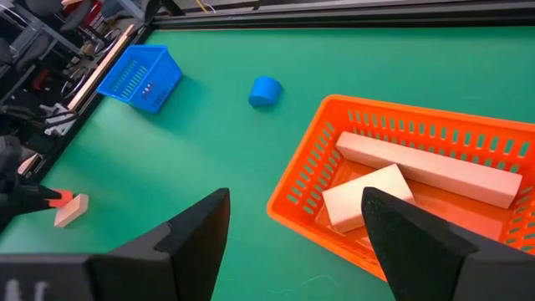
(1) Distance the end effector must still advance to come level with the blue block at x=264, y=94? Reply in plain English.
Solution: Estimated 23.3 centimetres.
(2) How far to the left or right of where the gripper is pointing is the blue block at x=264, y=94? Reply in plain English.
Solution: Close to 1.6 centimetres to the left.
